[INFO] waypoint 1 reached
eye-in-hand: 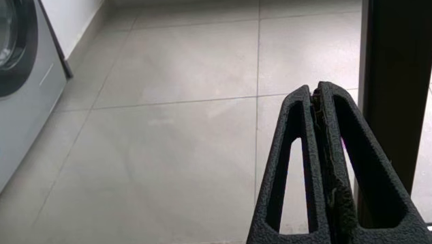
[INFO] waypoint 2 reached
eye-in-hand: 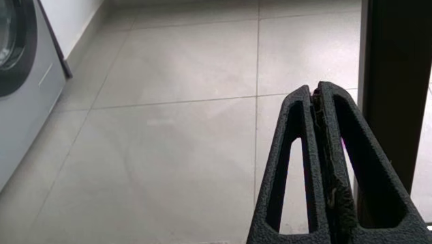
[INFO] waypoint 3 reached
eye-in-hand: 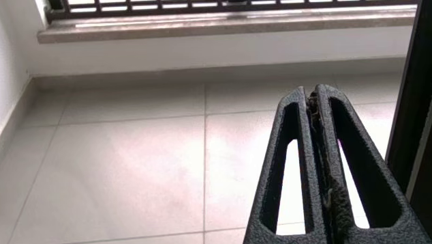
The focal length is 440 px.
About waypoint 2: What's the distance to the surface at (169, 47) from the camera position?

1.91m

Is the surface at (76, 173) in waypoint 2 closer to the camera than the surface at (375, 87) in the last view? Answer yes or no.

yes

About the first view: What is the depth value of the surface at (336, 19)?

1.87m

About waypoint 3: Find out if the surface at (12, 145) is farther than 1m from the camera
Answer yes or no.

yes

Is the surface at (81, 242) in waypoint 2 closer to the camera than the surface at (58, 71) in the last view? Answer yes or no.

yes

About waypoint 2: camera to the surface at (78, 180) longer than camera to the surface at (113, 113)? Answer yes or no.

no

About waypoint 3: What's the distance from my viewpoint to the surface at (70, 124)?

1.88m

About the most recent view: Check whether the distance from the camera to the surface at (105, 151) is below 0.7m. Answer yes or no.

no

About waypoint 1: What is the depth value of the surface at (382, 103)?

0.65m

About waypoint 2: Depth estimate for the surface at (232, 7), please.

2.09m

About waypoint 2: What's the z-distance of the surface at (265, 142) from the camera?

1.37m

